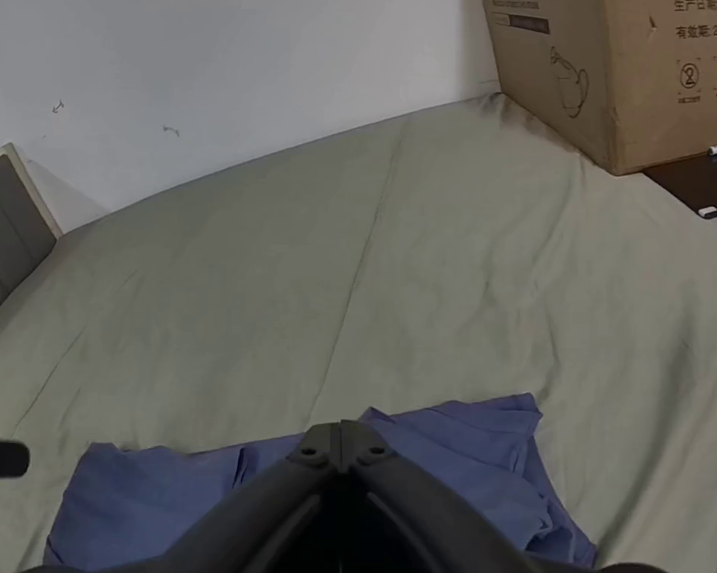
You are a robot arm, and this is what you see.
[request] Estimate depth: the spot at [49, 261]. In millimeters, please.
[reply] approx. 1037 millimeters
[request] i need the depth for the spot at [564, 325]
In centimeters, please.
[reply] approx. 38.0 centimeters
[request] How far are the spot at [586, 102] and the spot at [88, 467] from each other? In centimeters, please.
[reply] approx. 84.5 centimeters
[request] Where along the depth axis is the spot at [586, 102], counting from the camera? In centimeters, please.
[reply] approx. 57.9 centimeters
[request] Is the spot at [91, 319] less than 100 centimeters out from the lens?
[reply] yes
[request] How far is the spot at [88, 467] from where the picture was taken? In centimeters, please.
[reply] approx. 36.3 centimeters
